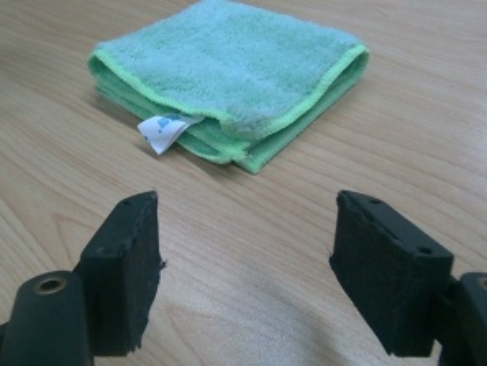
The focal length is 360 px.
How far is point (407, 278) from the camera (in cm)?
6.5
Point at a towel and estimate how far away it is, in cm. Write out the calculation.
Pixel: (232, 66)
Endpoints: (92, 51), (324, 109)
Size in the image = √((324 - 92)² + (109 - 51)²) = 239 px
True size ≈ 13.5 cm
Depth = focal length · true size / size in the image = 360 · 13.5 / 239 = 20.3 cm
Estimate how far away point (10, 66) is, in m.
0.270
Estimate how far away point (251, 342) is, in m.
0.120
